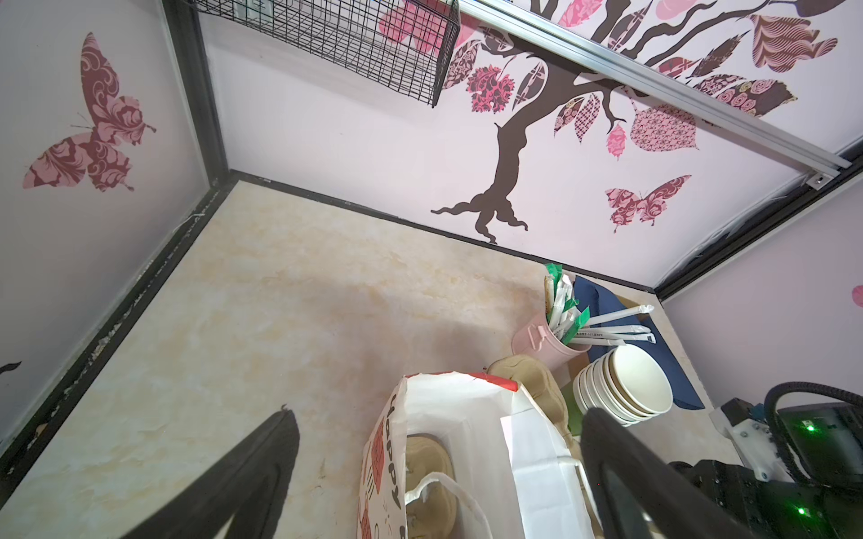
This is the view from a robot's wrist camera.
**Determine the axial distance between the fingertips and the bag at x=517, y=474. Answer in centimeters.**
roughly 8.4cm

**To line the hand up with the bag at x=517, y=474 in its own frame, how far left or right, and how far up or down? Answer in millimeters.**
68mm right; 173mm down

